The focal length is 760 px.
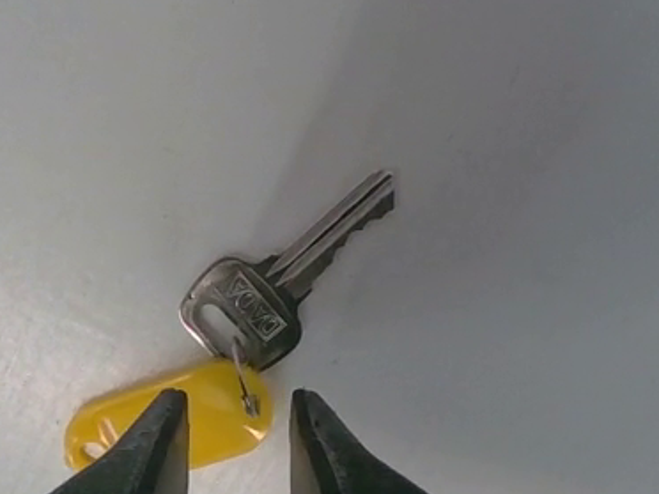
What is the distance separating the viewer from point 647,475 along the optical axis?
17.4cm

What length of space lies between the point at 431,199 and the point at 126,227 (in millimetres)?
63

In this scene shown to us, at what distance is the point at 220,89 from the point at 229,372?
0.059m

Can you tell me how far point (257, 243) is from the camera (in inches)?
6.30

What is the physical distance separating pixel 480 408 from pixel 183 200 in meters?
0.079

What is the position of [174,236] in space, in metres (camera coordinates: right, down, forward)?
(-0.033, -0.002, 0.159)

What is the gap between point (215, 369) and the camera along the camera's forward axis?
16.1cm

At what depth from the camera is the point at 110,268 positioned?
159mm

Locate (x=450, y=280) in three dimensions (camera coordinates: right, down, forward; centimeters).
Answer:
(2.5, 0.7, 16.4)

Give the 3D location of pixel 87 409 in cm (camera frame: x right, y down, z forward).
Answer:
(-5.4, 3.6, 16.3)

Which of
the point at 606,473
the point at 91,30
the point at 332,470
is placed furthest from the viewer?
the point at 606,473

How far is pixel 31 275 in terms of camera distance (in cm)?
15.8

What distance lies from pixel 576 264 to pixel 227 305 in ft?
0.240

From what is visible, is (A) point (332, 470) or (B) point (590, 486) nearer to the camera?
(A) point (332, 470)

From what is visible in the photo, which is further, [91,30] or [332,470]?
[91,30]

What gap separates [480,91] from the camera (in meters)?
0.157

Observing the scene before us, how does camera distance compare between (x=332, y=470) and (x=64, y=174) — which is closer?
(x=332, y=470)

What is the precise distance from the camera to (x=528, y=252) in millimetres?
163

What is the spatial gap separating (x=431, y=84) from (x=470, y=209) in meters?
0.026

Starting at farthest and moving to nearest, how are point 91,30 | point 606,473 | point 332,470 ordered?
point 606,473
point 91,30
point 332,470

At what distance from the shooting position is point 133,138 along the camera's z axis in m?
0.155

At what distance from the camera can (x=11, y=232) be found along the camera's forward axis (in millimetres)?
157
